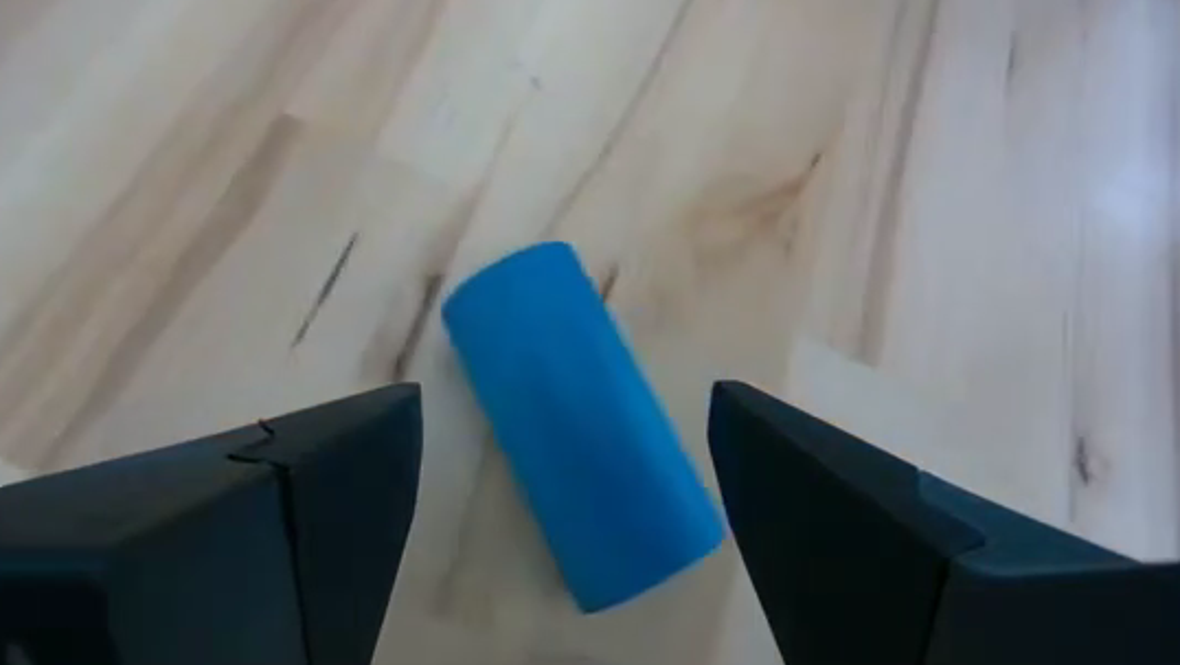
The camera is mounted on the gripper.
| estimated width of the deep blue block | 2.9 centimetres |
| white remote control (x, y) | No white remote control visible |
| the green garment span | Not in frame |
